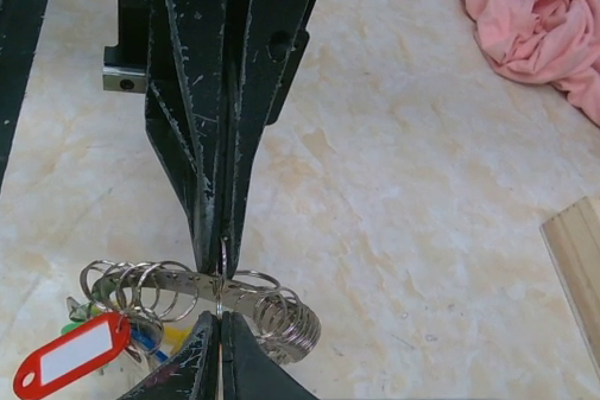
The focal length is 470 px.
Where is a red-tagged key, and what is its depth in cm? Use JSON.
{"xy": [87, 348], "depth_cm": 16.5}
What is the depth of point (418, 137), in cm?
45.9
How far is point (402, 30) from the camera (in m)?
0.551
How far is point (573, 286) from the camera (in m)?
0.404
